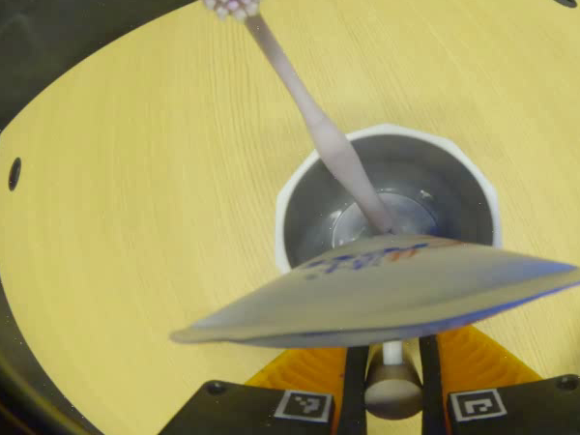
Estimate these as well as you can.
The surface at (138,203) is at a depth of 13 inches.
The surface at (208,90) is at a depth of 13 inches.
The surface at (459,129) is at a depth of 10 inches.
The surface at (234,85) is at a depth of 12 inches.
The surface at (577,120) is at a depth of 8 inches.
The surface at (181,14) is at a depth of 15 inches.
